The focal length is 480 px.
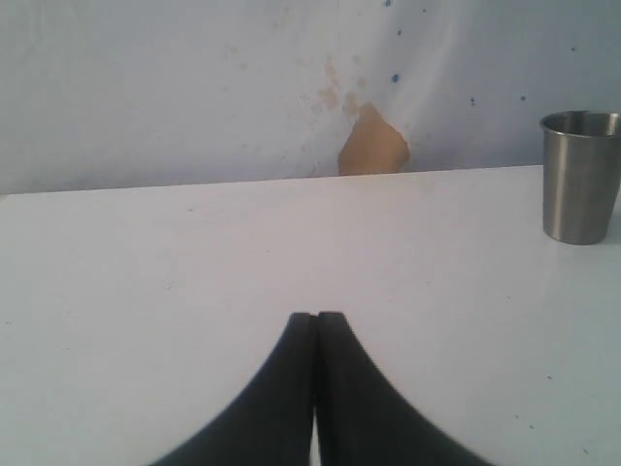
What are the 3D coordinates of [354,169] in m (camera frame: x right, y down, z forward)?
(0.073, -0.068, 0.766)

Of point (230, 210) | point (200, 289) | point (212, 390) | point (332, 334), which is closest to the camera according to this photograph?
point (332, 334)

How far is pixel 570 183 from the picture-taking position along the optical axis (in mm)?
470

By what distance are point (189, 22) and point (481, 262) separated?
20.00 inches

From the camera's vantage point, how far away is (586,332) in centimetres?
37.7

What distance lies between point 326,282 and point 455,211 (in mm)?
214

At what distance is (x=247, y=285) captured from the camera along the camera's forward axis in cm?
47.5

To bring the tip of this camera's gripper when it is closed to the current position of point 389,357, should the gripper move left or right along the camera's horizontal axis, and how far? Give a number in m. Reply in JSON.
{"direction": "right", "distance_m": 0.060}

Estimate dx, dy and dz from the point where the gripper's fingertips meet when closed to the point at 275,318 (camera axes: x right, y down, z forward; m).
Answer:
(-0.032, 0.063, 0.304)

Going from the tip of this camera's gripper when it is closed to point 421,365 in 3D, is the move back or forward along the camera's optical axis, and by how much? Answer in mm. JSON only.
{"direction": "forward", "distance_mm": 240}

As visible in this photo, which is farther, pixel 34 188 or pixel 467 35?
pixel 34 188

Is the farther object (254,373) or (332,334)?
(254,373)

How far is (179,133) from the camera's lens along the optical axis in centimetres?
75.5

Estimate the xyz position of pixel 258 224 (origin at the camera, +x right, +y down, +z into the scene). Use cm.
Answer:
(-6.4, 1.6, 60.0)

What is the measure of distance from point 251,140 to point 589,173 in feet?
1.544

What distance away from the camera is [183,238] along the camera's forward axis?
22.87 inches

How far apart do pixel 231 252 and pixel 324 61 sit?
12.90 inches

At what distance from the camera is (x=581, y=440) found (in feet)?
0.960

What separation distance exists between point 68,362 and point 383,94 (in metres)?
0.534

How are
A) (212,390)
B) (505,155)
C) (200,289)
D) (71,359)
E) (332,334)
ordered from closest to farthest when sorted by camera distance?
(332,334) → (212,390) → (71,359) → (200,289) → (505,155)

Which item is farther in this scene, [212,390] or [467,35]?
[467,35]

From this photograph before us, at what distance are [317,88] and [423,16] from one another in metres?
0.176

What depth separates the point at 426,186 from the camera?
0.664 metres

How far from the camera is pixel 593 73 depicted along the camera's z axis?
680mm

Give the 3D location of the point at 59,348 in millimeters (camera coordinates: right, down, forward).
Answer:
(-214, 117, 414)

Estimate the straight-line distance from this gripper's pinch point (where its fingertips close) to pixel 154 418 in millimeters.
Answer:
266

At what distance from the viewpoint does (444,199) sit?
2.043ft
